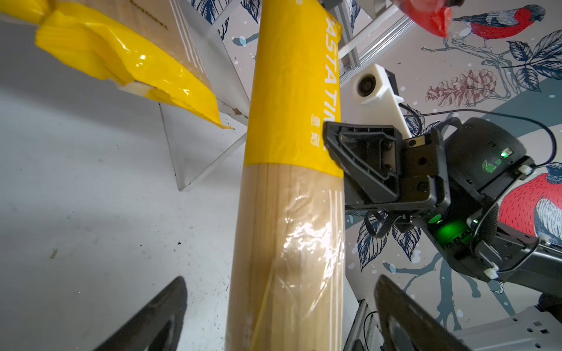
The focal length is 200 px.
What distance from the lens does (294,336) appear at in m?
0.107

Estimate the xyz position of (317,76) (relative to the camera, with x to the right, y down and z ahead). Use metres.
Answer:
(0.029, -0.067, 0.151)

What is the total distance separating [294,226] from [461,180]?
200mm

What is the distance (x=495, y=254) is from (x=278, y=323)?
25.4cm

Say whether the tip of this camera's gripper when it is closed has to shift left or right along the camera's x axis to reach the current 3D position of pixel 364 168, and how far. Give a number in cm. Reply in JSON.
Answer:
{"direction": "right", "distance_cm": 6.8}

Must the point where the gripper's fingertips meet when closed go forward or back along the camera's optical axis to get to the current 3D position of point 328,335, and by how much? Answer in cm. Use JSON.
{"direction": "forward", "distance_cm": 2.0}

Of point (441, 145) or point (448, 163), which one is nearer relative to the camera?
point (441, 145)

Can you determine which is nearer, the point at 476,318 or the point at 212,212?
the point at 212,212

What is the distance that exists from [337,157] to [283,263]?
82 mm

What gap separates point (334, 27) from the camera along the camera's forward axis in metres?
0.175

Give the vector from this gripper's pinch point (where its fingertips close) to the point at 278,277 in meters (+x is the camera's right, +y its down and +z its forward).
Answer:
(0.000, 0.006, 0.018)

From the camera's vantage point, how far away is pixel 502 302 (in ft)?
1.728

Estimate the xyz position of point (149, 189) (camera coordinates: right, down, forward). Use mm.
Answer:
(-177, 23, 268)

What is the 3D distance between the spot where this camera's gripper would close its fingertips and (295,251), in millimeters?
27

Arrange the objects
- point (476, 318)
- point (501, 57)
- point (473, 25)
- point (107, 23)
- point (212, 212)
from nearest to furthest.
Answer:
1. point (107, 23)
2. point (212, 212)
3. point (476, 318)
4. point (501, 57)
5. point (473, 25)

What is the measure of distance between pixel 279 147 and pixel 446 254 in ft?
0.801

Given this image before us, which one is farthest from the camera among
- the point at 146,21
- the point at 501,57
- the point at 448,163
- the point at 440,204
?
the point at 501,57

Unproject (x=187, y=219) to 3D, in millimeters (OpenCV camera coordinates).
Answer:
(-136, 66, 292)

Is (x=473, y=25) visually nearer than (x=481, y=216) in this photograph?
No

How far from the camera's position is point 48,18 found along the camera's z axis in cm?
7.6

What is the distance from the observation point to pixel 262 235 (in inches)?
4.66

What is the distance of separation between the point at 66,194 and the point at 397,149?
319 millimetres

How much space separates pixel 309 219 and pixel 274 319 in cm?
5.5

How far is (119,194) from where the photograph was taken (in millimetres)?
234

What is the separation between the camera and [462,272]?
227 millimetres

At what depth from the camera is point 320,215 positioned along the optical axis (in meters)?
0.128

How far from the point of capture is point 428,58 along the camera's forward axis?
2.253 feet
